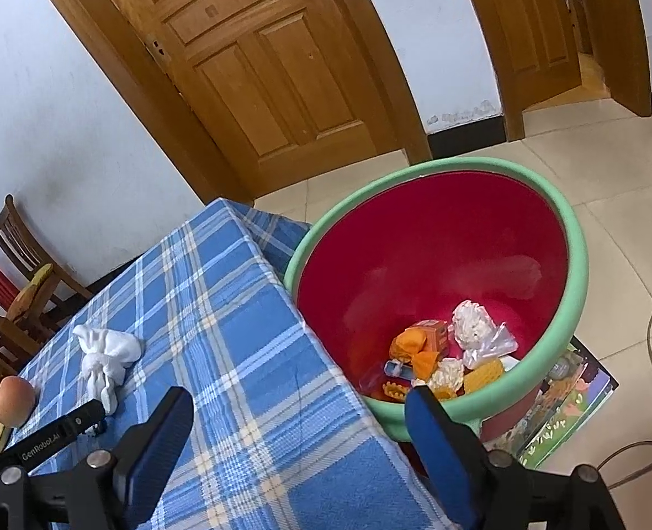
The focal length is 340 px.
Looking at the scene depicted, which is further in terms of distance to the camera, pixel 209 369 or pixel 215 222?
pixel 215 222

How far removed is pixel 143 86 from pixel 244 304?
4.215 ft

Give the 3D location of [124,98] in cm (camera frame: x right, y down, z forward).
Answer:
(-77.6, -69.5, 106.2)

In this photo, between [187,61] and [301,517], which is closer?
[301,517]

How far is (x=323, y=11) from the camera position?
1080mm

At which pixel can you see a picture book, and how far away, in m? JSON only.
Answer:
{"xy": [567, 415], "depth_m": 0.317}

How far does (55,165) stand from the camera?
3.943ft

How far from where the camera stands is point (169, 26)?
1.080 metres

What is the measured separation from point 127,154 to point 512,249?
1.473 metres

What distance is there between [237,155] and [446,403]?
5.163ft

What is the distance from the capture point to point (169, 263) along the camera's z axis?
383mm

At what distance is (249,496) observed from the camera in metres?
0.147

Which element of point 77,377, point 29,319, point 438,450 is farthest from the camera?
point 29,319

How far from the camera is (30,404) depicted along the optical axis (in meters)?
0.293

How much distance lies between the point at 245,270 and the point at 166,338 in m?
0.096

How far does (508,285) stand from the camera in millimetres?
367

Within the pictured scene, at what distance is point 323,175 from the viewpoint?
1.592 m

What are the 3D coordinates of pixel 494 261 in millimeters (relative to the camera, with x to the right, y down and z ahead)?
(193, -8, 356)

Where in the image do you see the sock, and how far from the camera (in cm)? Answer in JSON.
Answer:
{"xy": [106, 359], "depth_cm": 24.1}
